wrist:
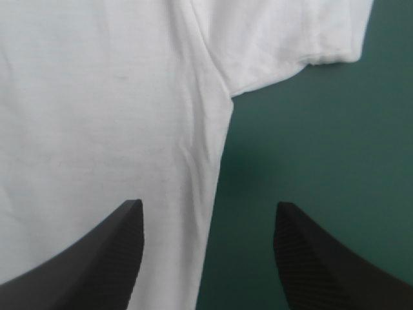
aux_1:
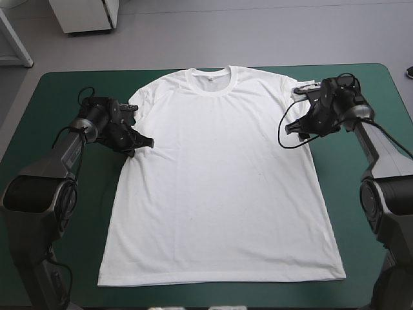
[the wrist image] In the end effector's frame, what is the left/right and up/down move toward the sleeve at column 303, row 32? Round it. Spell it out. Right: five centimetres / up: seven centimetres.
